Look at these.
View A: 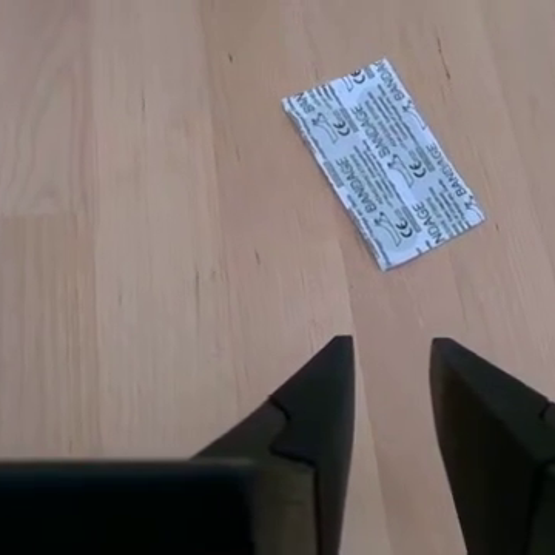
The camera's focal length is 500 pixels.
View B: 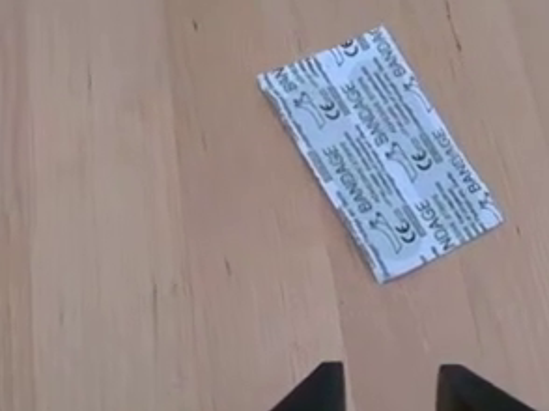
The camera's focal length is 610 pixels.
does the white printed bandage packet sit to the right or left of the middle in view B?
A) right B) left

A

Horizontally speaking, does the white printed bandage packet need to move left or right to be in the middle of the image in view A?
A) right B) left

B

